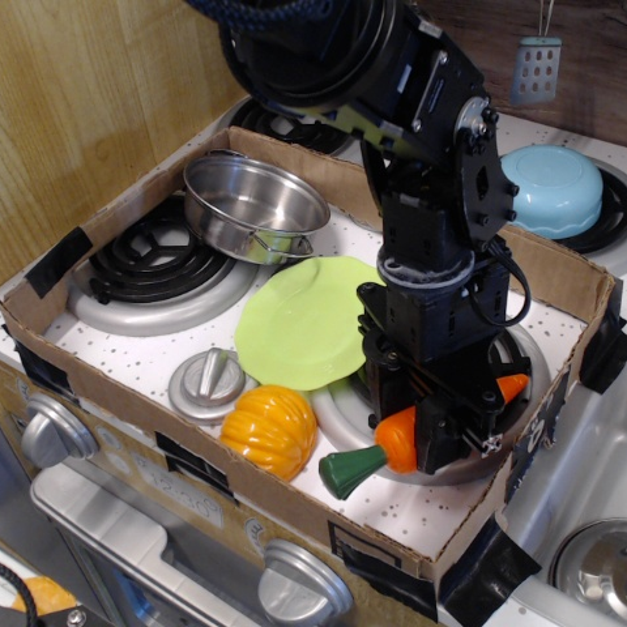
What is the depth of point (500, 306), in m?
0.346
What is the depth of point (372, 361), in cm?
37.8
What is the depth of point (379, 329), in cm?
38.0
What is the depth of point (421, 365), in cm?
34.2
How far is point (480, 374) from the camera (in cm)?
33.5
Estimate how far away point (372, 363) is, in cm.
37.9
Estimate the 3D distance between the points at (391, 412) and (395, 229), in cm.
12.2
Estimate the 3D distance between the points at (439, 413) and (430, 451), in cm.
2.5
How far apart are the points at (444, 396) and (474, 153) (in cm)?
11.2
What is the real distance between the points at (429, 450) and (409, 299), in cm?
7.4
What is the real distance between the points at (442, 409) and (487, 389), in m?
0.023
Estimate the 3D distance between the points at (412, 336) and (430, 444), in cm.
5.2
